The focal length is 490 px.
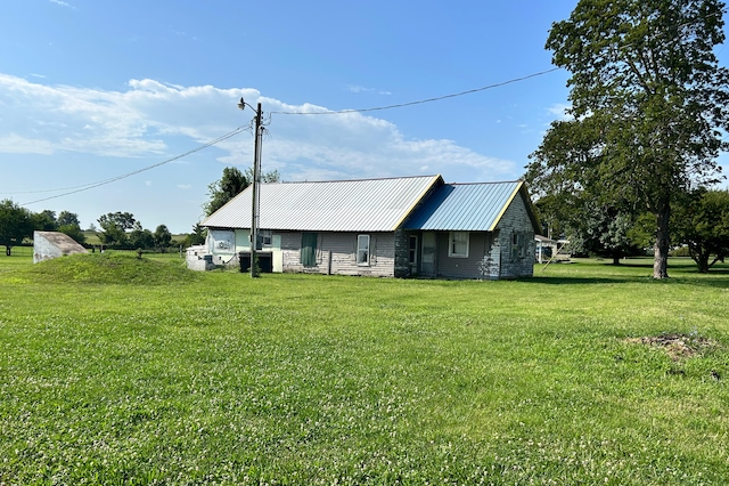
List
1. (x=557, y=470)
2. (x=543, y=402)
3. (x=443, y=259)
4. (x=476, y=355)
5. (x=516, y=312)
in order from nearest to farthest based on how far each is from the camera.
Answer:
(x=557, y=470) < (x=543, y=402) < (x=476, y=355) < (x=516, y=312) < (x=443, y=259)

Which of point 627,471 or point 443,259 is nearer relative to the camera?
point 627,471

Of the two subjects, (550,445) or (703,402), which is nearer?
(550,445)

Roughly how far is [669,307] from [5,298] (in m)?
18.3

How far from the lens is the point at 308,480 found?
368cm

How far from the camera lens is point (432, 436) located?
4465 millimetres

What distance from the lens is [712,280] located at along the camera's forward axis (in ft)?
87.9

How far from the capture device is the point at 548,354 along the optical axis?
25.2 feet

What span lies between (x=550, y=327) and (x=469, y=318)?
1.88m

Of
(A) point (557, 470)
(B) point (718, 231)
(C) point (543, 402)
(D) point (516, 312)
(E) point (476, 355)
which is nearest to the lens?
(A) point (557, 470)

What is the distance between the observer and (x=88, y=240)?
61562mm

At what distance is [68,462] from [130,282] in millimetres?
16086

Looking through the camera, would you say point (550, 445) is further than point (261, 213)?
No

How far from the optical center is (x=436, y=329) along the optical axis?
9.73 m

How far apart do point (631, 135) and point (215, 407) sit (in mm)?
24240

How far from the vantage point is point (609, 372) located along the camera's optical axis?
676 centimetres

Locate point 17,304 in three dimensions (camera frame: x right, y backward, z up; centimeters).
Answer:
(-854, -1215, -150)

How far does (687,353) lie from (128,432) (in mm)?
7905

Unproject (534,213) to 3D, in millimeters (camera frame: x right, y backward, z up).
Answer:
(9721, -28172, 1658)

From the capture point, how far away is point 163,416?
4.76 m

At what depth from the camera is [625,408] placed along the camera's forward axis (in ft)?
17.6

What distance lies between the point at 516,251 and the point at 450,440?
23750mm

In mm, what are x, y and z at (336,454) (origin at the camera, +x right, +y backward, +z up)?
(-231, -4078, -1746)
